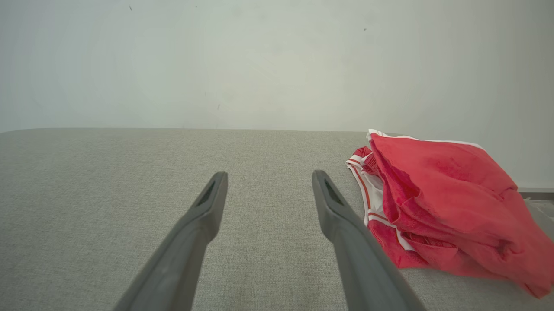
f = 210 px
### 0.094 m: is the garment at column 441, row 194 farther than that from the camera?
Yes.

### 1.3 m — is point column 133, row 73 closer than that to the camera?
Yes.

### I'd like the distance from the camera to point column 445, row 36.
Around 0.511 m.

